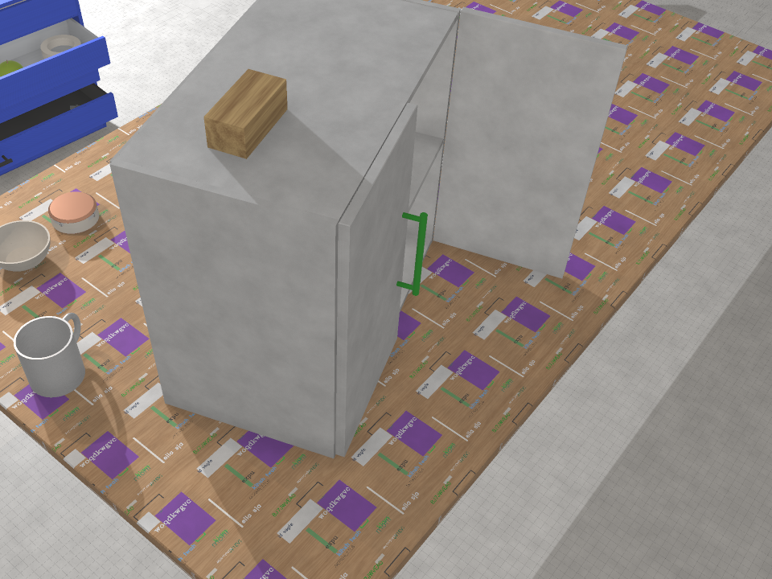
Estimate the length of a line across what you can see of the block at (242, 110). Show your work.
Physical size ≈ 6.6 cm
Opposite edges: (224, 95), (268, 131)
Size in the image = √((268 - 224)² + (131 - 95)²) = 57 px
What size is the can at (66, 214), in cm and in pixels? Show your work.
Physical size ≈ 8.2 cm
Opposite edges: (51, 219), (96, 206)
Size in the image = √((96 - 51)² + (219 - 206)²) = 47 px
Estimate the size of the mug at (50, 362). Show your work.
Physical size ≈ 12.4 cm
Opposite edges: (44, 316), (55, 396)
Size in the image = √((55 - 44)² + (396 - 316)²) = 81 px
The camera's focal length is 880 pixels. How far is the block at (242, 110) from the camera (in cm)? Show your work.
Depth = focal length · physical size / size in the image = 880 · 6.6 / 57 = 101.9 cm
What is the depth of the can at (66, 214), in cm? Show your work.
Depth = focal length · physical size / size in the image = 880 · 8.2 / 47 = 153.5 cm
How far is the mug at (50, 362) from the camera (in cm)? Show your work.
Depth = focal length · physical size / size in the image = 880 · 12.4 / 81 = 134.7 cm
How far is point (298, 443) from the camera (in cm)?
130.8
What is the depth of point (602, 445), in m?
2.088
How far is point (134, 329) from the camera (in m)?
1.456
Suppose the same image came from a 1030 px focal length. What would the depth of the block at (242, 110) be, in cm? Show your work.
Depth = focal length · physical size / size in the image = 1030 · 6.6 / 57 = 119.3 cm
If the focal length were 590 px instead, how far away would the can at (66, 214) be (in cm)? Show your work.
Depth = focal length · physical size / size in the image = 590 · 8.2 / 47 = 102.9 cm
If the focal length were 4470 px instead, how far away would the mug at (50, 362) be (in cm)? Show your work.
Depth = focal length · physical size / size in the image = 4470 · 12.4 / 81 = 684.3 cm
